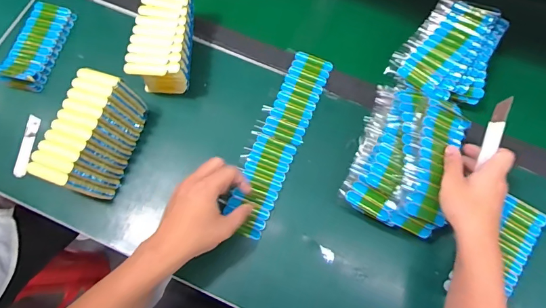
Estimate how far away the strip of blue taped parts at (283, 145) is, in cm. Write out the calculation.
Edge pixels: (313, 55), (238, 232)
Actual span across the view ≈ 29.3 cm
Span in the image = √((313 − 238)² + (232 − 55)²) = 192 px
Focal length ≈ 380 px
Distance from the camera = focal length × actual span ÷ span in the image = 380 × 29.3 ÷ 192 = 58.0 cm
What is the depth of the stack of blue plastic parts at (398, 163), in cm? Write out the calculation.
Edge pixels: (434, 98), (386, 224)
Actual span across the view ≈ 18.3 cm
Span in the image = √((434 − 386)² + (224 − 98)²) = 135 px
Distance from the camera = focal length × actual span ÷ span in the image = 380 × 18.3 ÷ 135 = 51.5 cm
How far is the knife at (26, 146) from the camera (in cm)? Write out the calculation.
Edge pixels: (35, 116), (17, 177)
Actual span across the view ≈ 9.8 cm
Span in the image = √((35 − 17)² + (177 − 116)²) = 64 px
Distance from the camera = focal length × actual span ÷ span in the image = 380 × 9.8 ÷ 64 = 58.2 cm
